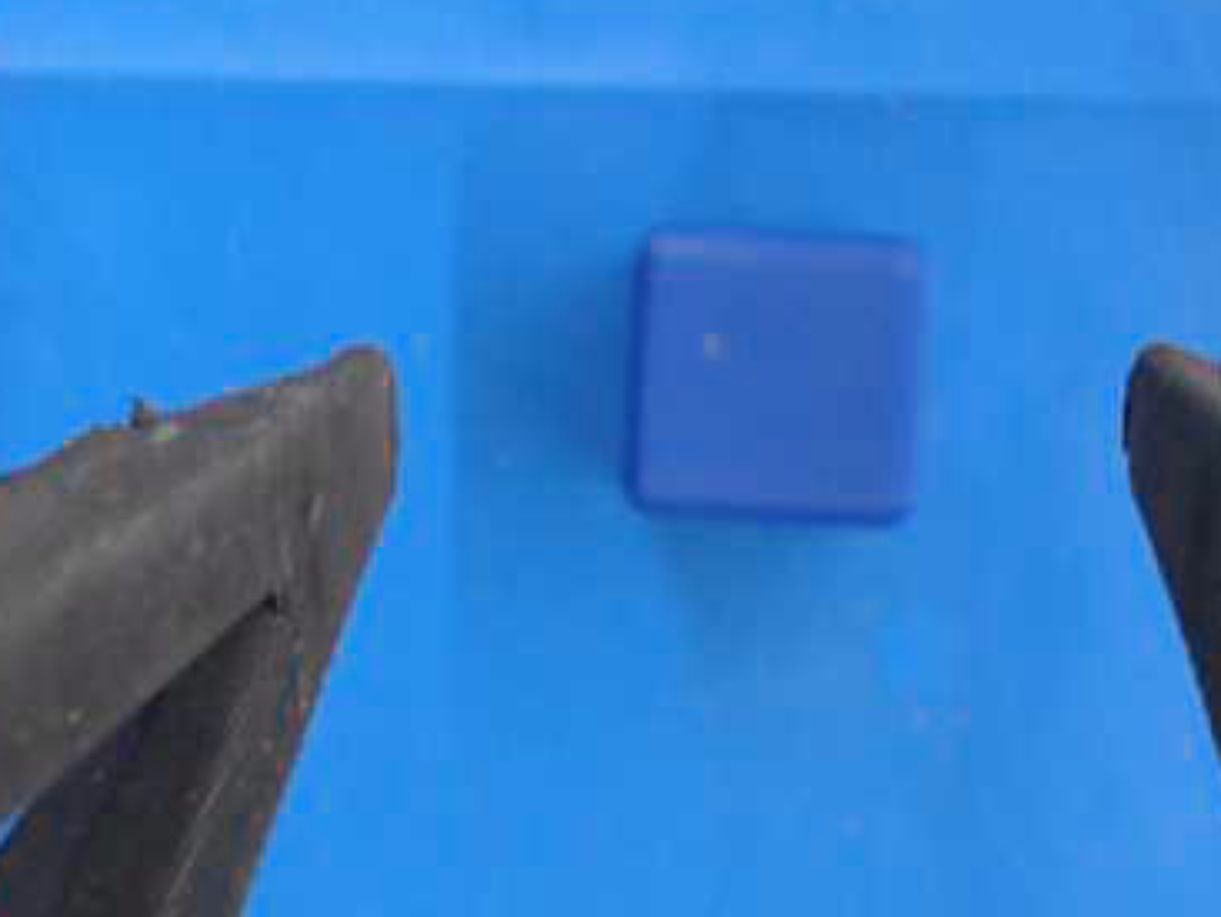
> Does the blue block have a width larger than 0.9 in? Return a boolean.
True
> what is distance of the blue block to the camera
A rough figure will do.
It's 11 in away.
